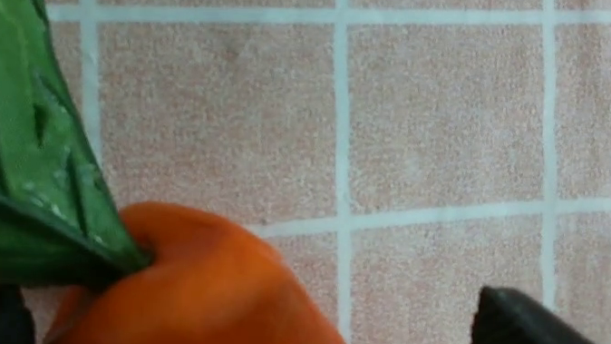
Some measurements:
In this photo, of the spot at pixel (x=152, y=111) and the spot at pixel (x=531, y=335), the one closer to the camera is the spot at pixel (x=531, y=335).
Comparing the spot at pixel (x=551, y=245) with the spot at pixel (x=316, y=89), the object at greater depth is the spot at pixel (x=551, y=245).
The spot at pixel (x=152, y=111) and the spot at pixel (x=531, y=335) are 0.074 metres apart.
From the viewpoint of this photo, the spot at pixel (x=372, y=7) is 0.162 metres away.
